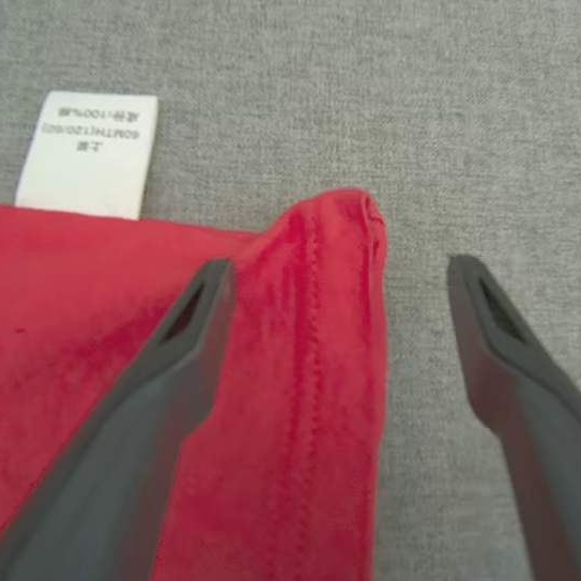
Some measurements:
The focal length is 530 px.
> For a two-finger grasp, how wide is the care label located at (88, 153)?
2.7 cm.
